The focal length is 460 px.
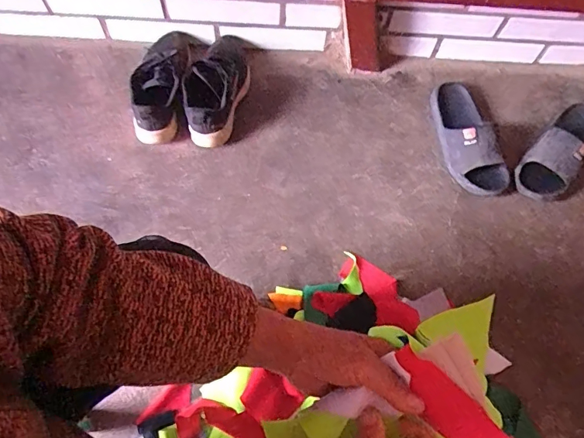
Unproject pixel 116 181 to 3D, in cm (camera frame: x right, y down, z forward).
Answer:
(-34.9, -7.5, 91.1)

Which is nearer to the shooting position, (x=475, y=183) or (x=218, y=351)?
(x=218, y=351)

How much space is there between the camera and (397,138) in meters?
0.981

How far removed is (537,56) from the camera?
104.5 cm

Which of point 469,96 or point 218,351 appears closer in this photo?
point 218,351

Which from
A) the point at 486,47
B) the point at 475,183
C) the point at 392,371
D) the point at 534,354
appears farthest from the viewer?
the point at 486,47

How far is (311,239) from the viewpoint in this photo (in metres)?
0.901

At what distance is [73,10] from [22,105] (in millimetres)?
231

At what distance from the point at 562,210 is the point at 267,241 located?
0.608 meters

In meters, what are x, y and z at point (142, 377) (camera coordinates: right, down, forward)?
(-0.118, 0.126, 0.364)

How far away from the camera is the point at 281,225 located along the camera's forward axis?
35.70 inches

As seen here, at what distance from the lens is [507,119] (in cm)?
102.0

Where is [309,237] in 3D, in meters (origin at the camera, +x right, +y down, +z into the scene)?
(0.034, 0.036, 0.904)

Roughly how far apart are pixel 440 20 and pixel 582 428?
0.830 metres

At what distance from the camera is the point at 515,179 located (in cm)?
94.1

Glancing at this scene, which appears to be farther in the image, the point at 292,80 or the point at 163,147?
the point at 292,80

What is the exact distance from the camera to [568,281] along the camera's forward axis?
2.950 feet

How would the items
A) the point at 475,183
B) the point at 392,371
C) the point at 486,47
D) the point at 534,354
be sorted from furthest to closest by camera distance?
the point at 486,47
the point at 475,183
the point at 534,354
the point at 392,371

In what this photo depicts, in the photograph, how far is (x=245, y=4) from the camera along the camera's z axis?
0.909 m

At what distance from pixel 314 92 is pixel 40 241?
79.1 cm

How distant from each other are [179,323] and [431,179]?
73.0 cm

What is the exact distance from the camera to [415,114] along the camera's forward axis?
3.359 ft

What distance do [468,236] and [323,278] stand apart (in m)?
0.304
